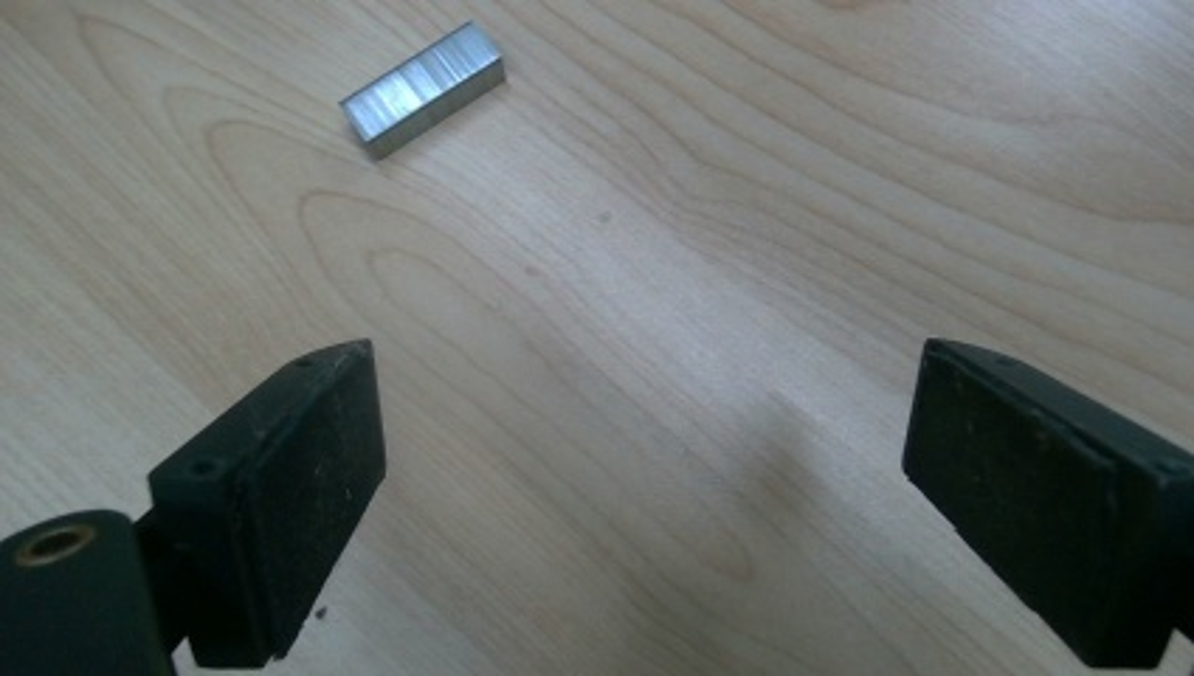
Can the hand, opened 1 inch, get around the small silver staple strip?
yes
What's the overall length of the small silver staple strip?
It comes to about 1.4 inches.
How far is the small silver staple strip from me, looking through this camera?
I'd estimate 5.4 inches.
